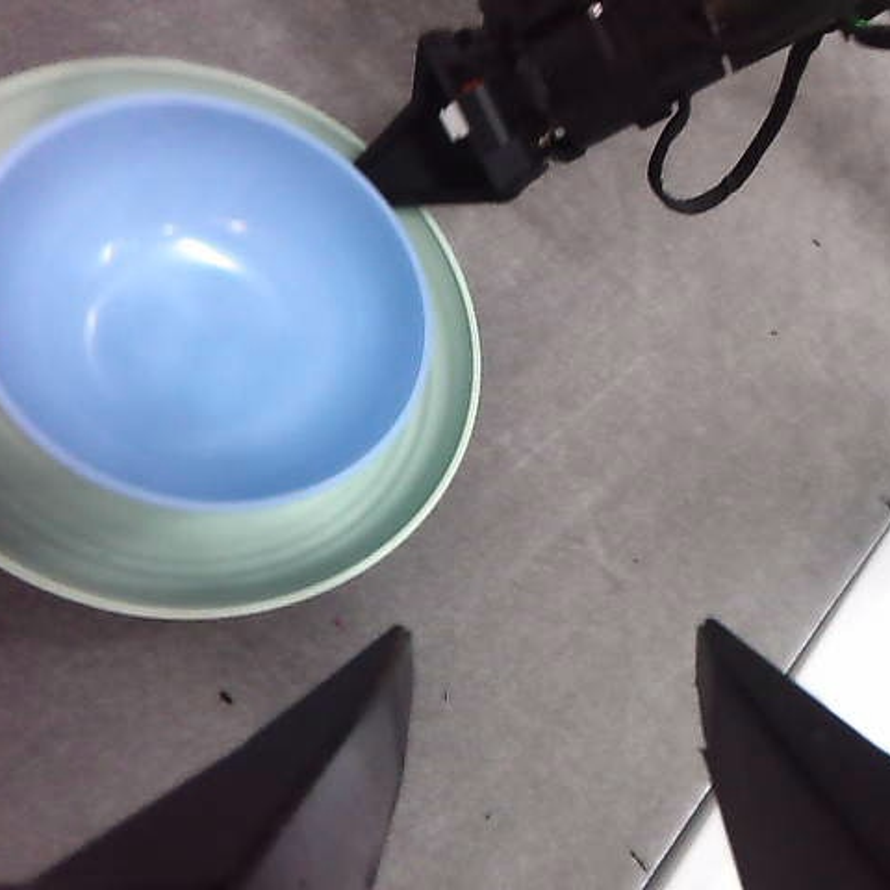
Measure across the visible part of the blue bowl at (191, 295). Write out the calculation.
True size ≈ 13.0 cm
Edge pixels: (192, 97), (192, 507)
Apparent size = 507 - 97 = 410 px
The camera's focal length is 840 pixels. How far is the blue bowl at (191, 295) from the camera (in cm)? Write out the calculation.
Depth = focal length · true size / apparent size = 840 · 13.0 / 410 = 26.6 cm
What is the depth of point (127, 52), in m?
0.37
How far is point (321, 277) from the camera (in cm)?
30.8
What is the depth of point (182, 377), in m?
0.29
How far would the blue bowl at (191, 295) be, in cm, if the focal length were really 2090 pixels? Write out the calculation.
Depth = focal length · true size / apparent size = 2090 · 13.0 / 410 = 66.3 cm
